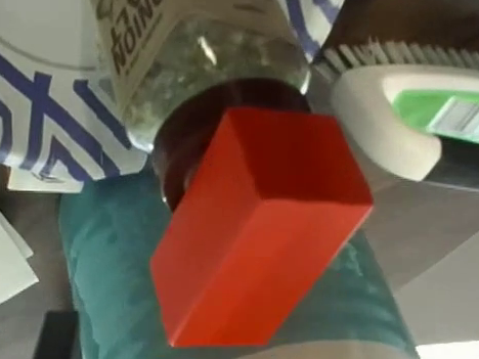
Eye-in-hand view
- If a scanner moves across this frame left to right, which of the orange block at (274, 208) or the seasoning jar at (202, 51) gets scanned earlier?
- the seasoning jar
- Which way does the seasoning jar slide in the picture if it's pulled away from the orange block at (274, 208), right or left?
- left
